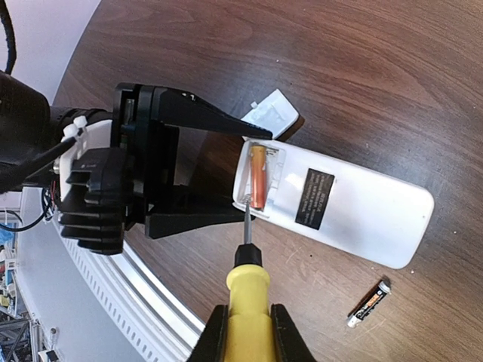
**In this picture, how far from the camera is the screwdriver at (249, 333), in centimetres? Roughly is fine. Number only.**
7

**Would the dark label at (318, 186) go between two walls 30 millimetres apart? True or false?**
true

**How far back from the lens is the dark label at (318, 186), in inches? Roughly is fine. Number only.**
6

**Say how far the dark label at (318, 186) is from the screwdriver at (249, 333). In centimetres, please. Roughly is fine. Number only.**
10

